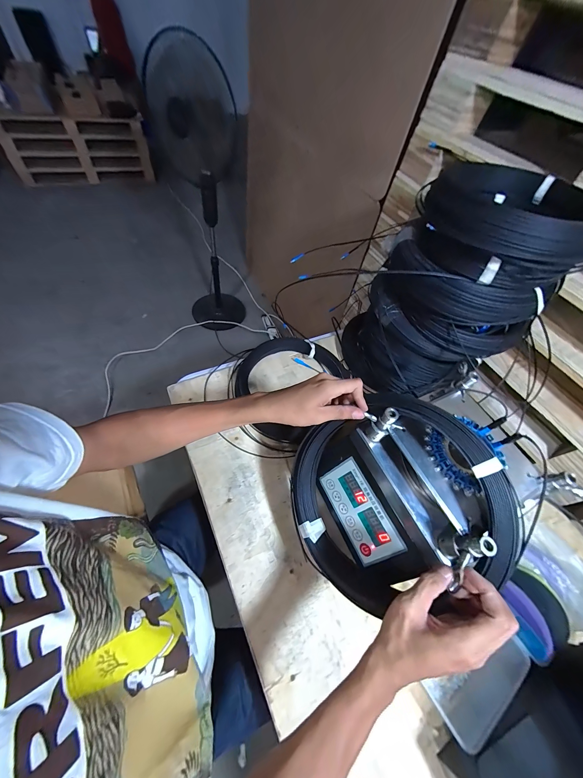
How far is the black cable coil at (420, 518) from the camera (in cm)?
38.4
